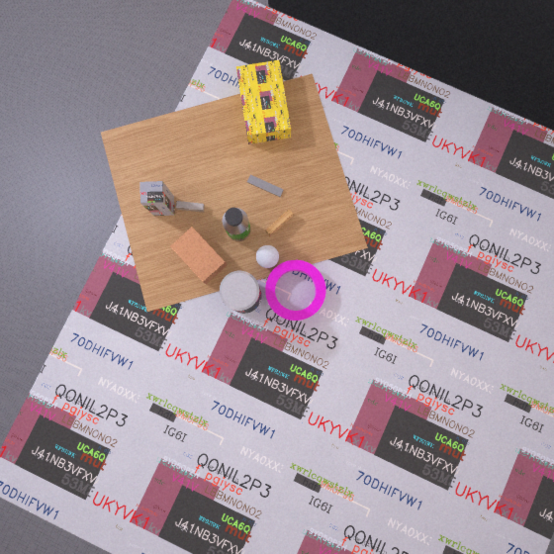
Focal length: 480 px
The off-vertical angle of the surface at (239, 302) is 89°.
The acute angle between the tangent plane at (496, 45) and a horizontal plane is 90°.
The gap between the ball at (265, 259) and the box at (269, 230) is 2.0 centimeters.
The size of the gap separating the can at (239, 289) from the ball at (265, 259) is 3.0 centimeters.
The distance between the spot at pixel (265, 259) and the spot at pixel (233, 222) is 10.1 centimeters.
